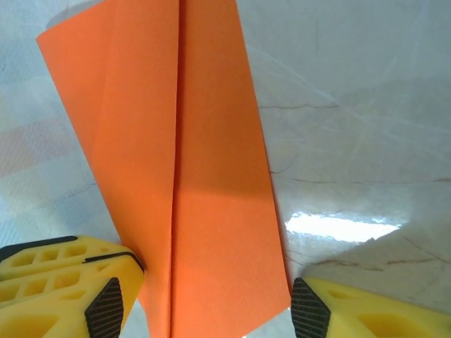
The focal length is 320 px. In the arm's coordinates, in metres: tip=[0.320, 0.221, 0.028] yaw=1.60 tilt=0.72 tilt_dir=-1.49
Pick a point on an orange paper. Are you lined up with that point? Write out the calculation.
Orange paper: at (150, 67)
Spot straight below the gripper: (242, 260)
Error right in the image: about -0.036 m
Error up in the image: about 0.057 m
Image right, in the arm's axes = (cos(yaw), sin(yaw)) = (cos(1.60), sin(1.60)) = (-0.029, 1.000)
Image up, in the arm's axes = (-sin(yaw), cos(yaw)) = (-1.000, -0.029)
Move = error right * image right + error up * image up = -0.036 * (-0.029, 1.000) + 0.057 * (-1.000, -0.029) = (-0.056, -0.038) m
Goal = tip + move = (0.320, 0.221) + (-0.056, -0.038) = (0.264, 0.183) m
Distance to move = sqrt((-0.056)^2 + (-0.038)^2) = 0.068 m
Lined up (within 0.02 m)? 0.068 >= 0.02, so no
